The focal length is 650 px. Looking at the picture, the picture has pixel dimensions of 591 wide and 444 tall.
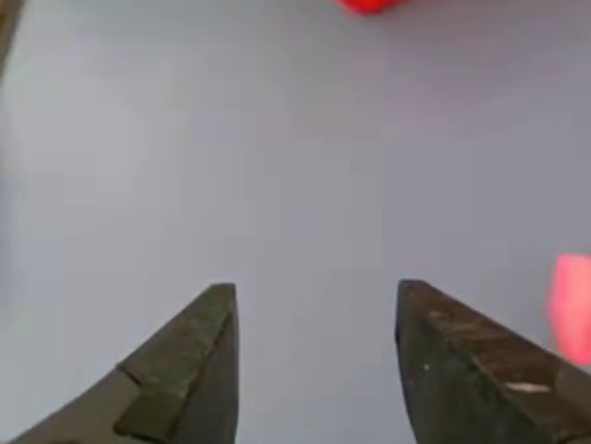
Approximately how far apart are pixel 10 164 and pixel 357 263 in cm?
18.6

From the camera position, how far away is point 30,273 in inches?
10.53

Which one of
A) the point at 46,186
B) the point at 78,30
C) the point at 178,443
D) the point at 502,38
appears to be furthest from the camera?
the point at 78,30

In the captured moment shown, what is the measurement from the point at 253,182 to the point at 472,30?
8.9cm

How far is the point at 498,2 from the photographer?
212 millimetres

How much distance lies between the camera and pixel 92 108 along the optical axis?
28.5 cm

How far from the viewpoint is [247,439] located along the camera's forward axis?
0.199 m

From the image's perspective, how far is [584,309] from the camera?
0.164m

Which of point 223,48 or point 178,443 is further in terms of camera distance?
point 223,48

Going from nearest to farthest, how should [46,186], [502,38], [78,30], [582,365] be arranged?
[582,365], [502,38], [46,186], [78,30]

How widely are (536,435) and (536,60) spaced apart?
16.0 centimetres

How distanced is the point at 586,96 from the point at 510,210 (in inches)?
1.55

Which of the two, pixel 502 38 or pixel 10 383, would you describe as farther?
pixel 10 383

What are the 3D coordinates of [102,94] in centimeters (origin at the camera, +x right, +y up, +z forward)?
(-8.7, 5.8, 28.6)

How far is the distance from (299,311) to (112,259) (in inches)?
3.38

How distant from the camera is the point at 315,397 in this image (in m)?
0.194

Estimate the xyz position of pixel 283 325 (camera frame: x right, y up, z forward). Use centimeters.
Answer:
(-0.4, -3.3, 20.7)

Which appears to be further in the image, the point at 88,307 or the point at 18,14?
the point at 18,14

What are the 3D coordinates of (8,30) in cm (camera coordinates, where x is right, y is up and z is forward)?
(-15.2, 10.2, 33.1)

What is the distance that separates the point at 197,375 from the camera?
71 millimetres

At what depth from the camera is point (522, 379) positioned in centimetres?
7.3

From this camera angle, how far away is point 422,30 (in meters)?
0.222

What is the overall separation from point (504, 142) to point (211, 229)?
0.337ft
